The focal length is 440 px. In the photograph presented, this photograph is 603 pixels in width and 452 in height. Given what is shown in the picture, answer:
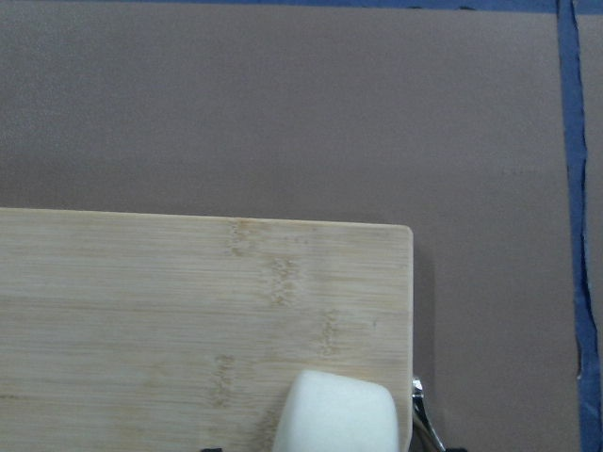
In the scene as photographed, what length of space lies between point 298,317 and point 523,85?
0.146 metres

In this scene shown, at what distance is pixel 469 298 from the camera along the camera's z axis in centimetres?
18.5

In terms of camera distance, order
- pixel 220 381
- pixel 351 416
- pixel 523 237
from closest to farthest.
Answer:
pixel 351 416
pixel 220 381
pixel 523 237

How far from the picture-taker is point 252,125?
197 millimetres

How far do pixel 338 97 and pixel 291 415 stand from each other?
13.5 cm

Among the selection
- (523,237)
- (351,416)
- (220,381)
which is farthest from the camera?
(523,237)

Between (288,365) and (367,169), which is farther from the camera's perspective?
(367,169)

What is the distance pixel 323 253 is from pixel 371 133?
6.2 centimetres

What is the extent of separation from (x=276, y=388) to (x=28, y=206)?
0.133 meters

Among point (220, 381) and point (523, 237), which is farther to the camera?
point (523, 237)

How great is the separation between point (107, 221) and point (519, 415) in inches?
7.25

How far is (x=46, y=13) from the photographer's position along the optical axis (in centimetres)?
20.6

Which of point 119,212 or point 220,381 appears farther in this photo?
point 119,212

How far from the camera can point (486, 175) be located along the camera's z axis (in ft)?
0.634

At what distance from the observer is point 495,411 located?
17.8cm

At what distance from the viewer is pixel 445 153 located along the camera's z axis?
0.639 ft

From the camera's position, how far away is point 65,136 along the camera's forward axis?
0.196 m

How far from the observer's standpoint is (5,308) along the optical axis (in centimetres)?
17.0

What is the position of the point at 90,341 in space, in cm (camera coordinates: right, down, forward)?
(-8.1, 4.3, 16.8)

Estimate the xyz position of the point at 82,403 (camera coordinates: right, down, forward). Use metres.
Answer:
(-0.083, 0.066, 0.165)

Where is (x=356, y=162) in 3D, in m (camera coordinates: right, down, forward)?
(0.024, -0.029, 0.194)

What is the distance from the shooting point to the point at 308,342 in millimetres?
167

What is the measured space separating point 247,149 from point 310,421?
0.378ft
